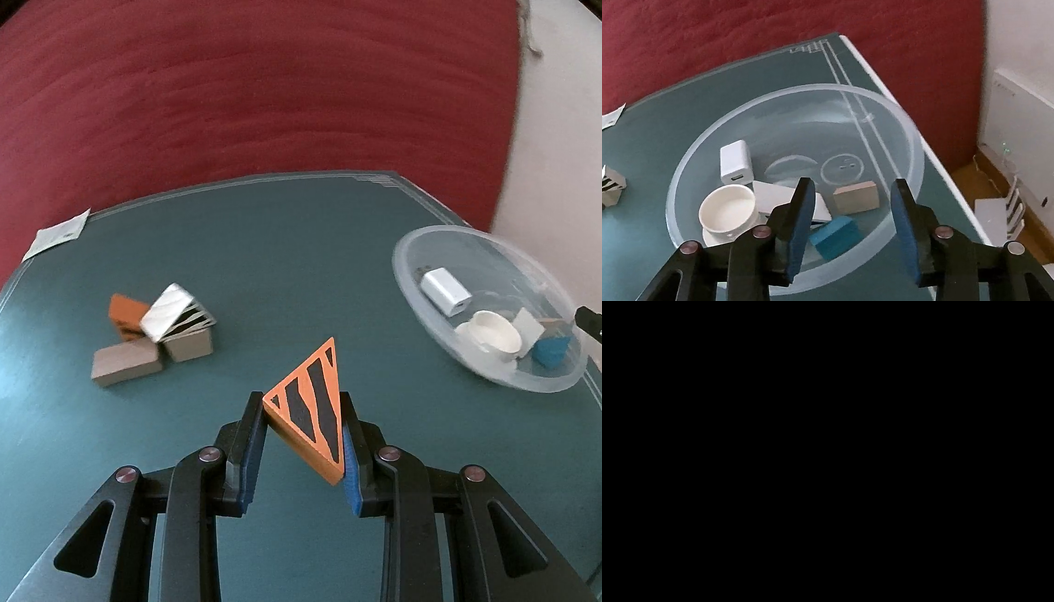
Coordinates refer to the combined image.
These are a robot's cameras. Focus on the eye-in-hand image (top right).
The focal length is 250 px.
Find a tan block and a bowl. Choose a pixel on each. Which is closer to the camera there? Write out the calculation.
Tan block: at (856, 197), depth ~ 17.3 cm
Bowl: at (891, 105), depth ~ 22.3 cm
Compare the depths: 17.3 < 22.3
Answer: tan block
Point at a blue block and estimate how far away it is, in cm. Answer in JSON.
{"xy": [836, 235], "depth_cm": 14.1}
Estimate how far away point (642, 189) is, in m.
0.226
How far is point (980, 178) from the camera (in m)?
0.945
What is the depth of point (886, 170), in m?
0.205
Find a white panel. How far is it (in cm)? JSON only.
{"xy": [1036, 137], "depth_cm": 61.5}
